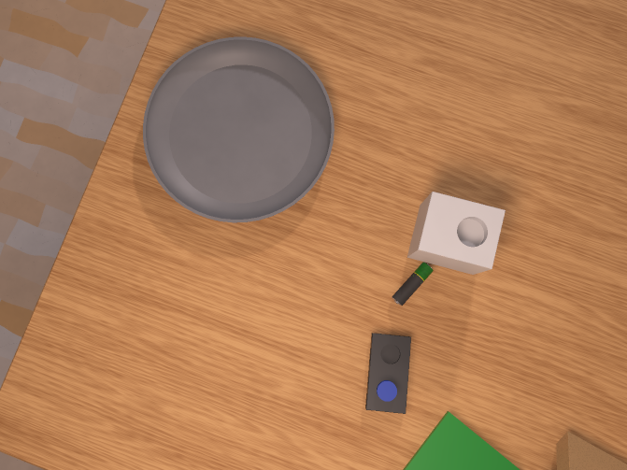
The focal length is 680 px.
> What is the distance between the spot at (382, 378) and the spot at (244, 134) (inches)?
11.7
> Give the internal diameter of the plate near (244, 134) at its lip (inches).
7.8
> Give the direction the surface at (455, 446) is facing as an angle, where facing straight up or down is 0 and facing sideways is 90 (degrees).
0
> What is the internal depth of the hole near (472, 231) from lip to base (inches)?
0.5
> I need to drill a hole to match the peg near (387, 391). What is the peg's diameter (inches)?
0.8
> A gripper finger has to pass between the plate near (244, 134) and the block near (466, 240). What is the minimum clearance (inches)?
4.2
